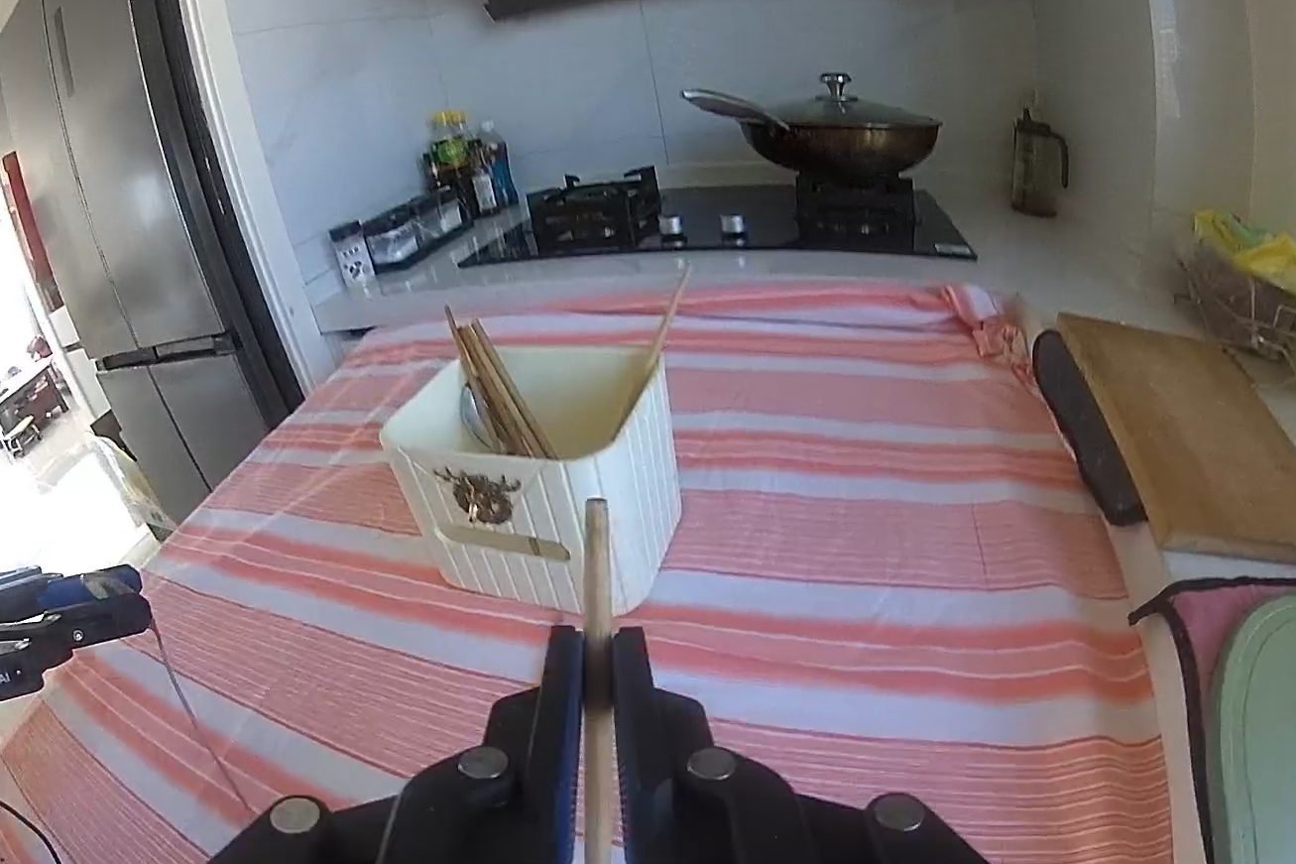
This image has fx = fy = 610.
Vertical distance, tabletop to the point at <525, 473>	113 mm
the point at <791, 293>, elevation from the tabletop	38 mm
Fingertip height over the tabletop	191 mm
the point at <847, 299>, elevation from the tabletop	33 mm
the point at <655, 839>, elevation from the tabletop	219 mm
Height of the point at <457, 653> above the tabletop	0 mm
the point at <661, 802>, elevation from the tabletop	218 mm
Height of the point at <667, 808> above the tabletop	217 mm
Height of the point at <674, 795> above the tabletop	217 mm
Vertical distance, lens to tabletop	297 mm
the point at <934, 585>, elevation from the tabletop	0 mm
